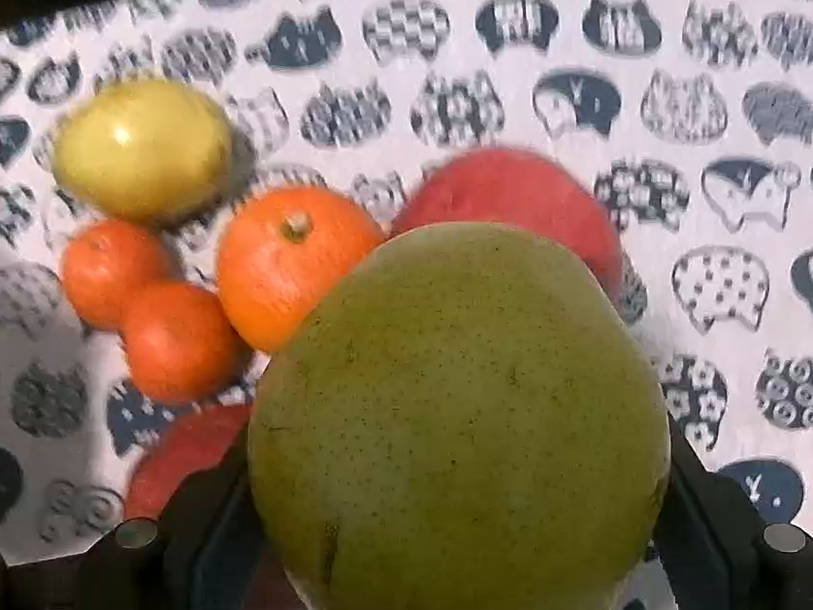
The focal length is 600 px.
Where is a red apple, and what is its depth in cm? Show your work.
Pixel: (495, 182)
Edge pixels: (425, 180), (618, 238)
Size in the image = √((618 - 425)² + (238 - 180)²) = 202 px
Physical size ≈ 6.0 cm
Distance = focal length × physical size / size in the image = 600 × 6.0 / 202 = 17.8 cm
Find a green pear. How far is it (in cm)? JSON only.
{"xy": [463, 433], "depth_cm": 7.6}
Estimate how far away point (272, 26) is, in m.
0.271
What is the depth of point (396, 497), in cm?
7.4
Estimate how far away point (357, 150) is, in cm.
25.4
